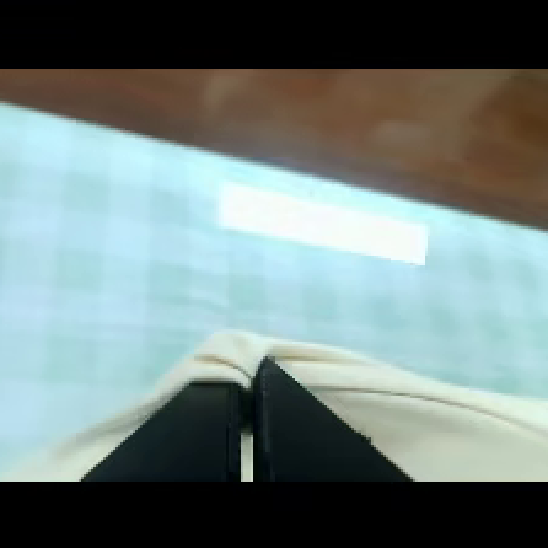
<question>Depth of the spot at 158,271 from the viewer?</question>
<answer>Approximately 494 millimeters.</answer>
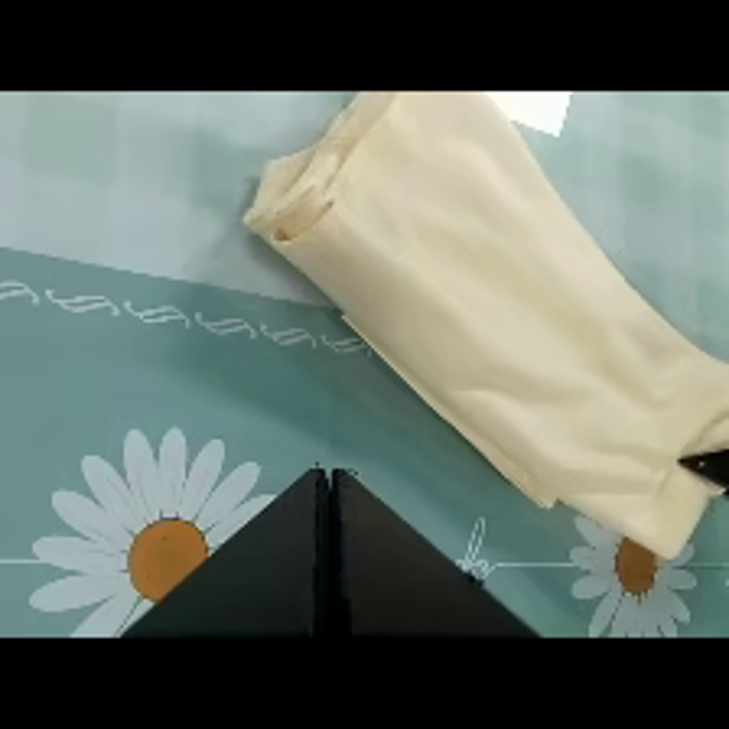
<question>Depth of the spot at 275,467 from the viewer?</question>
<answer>Approximately 384 millimeters.</answer>
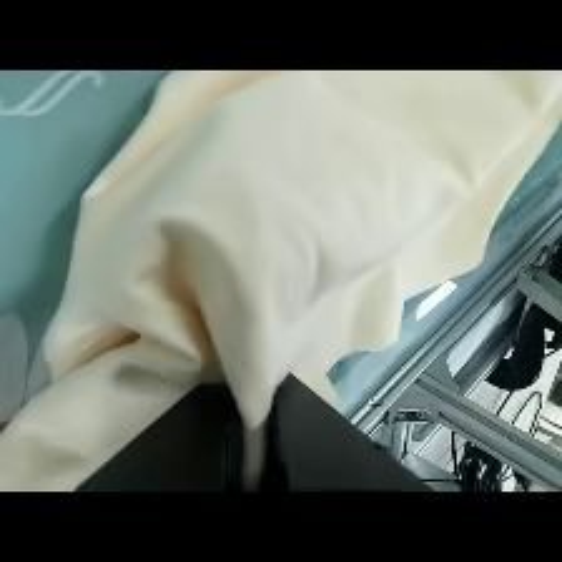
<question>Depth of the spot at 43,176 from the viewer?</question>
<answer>Approximately 176 millimeters.</answer>
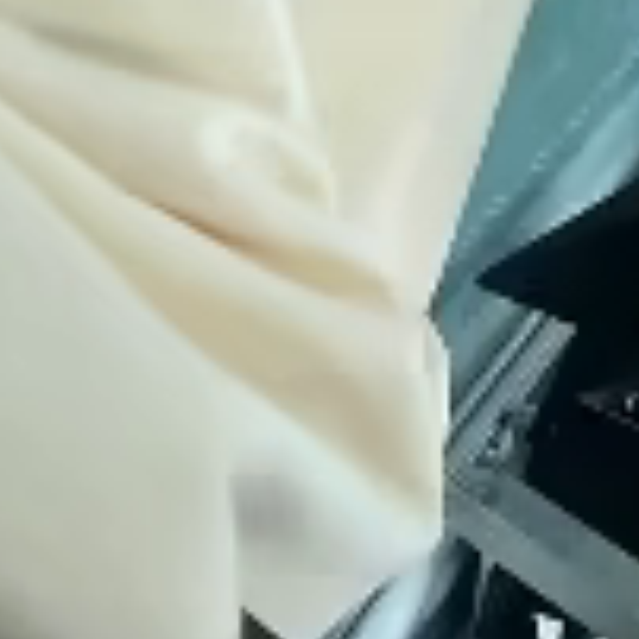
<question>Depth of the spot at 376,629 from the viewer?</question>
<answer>Approximately 524 millimeters.</answer>
